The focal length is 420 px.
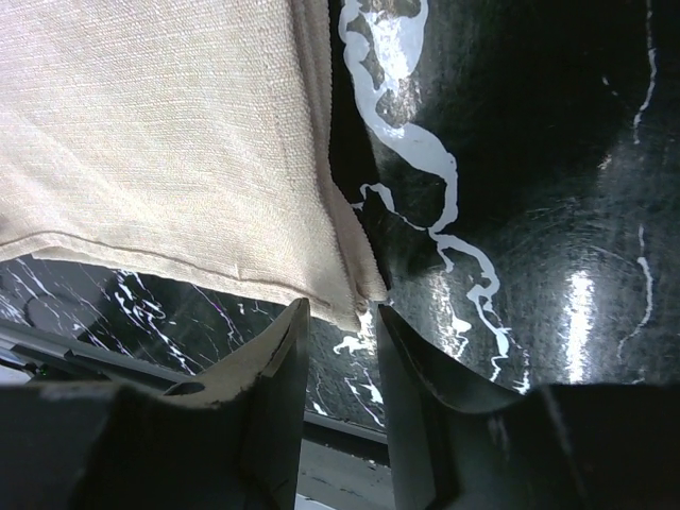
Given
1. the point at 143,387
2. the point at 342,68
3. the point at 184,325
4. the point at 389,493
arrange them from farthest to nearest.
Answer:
the point at 143,387, the point at 389,493, the point at 184,325, the point at 342,68

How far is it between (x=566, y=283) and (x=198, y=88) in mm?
124

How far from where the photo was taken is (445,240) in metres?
0.132

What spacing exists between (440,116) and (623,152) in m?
0.043

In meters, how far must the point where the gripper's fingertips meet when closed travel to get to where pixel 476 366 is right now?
0.061

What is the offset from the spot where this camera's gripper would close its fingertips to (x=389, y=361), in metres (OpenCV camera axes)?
(0.013, 0.007, -0.042)

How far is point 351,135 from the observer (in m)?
0.122

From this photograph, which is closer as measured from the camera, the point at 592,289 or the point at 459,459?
the point at 459,459

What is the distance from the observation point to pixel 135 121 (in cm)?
14.6

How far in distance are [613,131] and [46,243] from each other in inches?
11.28

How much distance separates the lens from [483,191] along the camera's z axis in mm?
116

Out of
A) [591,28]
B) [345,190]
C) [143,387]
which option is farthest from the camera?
[143,387]

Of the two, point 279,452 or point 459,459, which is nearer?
point 459,459

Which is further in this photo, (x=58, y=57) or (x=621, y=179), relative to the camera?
(x=58, y=57)

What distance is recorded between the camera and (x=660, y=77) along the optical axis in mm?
83

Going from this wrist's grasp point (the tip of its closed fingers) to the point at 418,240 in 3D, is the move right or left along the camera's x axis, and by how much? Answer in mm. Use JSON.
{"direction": "right", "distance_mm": 26}

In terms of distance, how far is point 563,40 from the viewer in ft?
0.281

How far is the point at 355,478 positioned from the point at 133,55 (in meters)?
0.291

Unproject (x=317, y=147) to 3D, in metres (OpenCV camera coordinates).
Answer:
(-0.007, -0.031, 0.114)

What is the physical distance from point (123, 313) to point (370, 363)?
0.195 metres

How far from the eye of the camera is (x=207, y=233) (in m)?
0.174

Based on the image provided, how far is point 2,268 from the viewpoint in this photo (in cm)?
34.8

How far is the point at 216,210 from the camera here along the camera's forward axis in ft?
0.528

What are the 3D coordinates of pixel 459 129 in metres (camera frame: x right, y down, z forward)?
(0.030, -0.034, 0.107)

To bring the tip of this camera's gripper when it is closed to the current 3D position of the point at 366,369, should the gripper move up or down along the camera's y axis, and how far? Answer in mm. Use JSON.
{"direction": "down", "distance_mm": 34}

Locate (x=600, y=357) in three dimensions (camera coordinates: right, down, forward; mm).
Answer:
(84, 32, 135)

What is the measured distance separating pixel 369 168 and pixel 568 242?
0.198 ft
